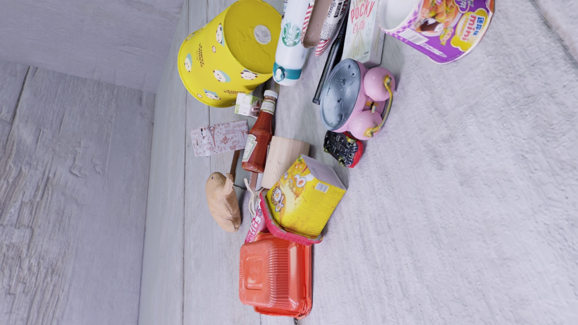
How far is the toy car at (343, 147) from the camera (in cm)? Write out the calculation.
Edges: (324, 136), (360, 159)
True size ≈ 7.1 cm
Size in pixels = √((360 − 324)² + (159 − 136)²) = 43 px
Focal length ≈ 410 px
Distance from the camera = focal length × true size / size in pixels = 410 × 7.1 / 43 = 67.7 cm
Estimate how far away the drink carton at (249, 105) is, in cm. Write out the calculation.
Edges: (235, 102), (260, 107)
True size ≈ 6.5 cm
Size in pixels = √((260 − 235)² + (107 − 102)²) = 25 px
Distance from the camera = focal length × true size / size in pixels = 410 × 6.5 / 25 = 106.6 cm
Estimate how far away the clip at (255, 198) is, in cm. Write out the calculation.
Edges: (245, 178), (251, 218)
True size ≈ 10.0 cm
Size in pixels = √((251 − 245)² + (218 − 178)²) = 40 px
Distance from the camera = focal length × true size / size in pixels = 410 × 10.0 / 40 = 102.5 cm
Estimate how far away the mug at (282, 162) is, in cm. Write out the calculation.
Edges: (280, 136), (269, 188)
True size ≈ 10.9 cm
Size in pixels = √((280 − 269)² + (188 − 136)²) = 53 px
Distance from the camera = focal length × true size / size in pixels = 410 × 10.9 / 53 = 84.3 cm
